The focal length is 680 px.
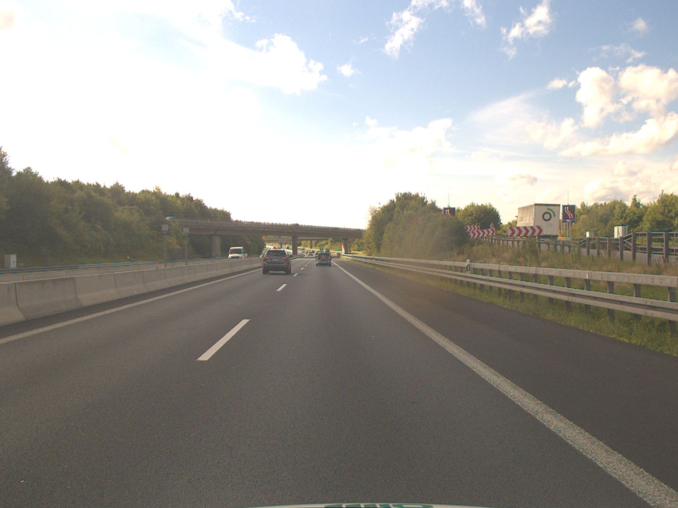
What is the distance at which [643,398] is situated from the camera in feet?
24.2

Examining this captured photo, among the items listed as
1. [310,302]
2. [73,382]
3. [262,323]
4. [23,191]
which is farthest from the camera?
[23,191]

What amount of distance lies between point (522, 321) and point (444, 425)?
406 inches

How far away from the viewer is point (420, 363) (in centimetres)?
957

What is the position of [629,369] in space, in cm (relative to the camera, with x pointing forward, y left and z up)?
(926, -394, -149)

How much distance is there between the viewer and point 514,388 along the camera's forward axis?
7.89 metres

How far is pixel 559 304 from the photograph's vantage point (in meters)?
18.7

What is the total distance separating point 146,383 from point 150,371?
82 centimetres

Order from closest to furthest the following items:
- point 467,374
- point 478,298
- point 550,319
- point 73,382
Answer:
point 73,382
point 467,374
point 550,319
point 478,298

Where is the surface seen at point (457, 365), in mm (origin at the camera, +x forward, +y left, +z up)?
(9537, -1660, -1475)

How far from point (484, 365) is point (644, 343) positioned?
422 cm

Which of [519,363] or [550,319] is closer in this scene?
[519,363]

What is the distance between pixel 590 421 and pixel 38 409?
528 centimetres

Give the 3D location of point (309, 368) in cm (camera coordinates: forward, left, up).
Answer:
(925, 40, -147)

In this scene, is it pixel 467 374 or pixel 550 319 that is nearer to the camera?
pixel 467 374

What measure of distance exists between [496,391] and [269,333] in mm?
5973

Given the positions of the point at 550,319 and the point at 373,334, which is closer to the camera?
the point at 373,334

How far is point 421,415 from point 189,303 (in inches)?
569

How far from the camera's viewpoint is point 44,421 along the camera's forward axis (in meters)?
6.16

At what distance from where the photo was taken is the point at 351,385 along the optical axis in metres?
8.01

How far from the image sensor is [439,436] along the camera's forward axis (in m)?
5.82

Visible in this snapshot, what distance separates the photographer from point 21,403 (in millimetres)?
6881

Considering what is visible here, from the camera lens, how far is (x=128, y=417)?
6.36 metres
